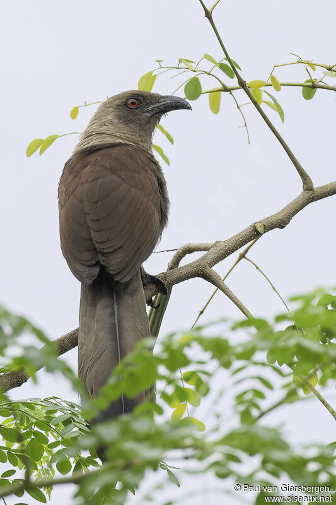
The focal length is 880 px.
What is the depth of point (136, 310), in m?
0.976
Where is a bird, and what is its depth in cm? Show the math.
Position in the image: (113, 231)
Edge pixels: (98, 421), (123, 93)
Apparent span = √((123 - 98)² + (421 - 93)²) = 329 px
Real span ≈ 37.5 cm
Distance = focal length · real span / apparent span = 880 · 37.5 / 329 = 100.3 cm
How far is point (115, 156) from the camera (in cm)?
107.6
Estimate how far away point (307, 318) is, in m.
0.570
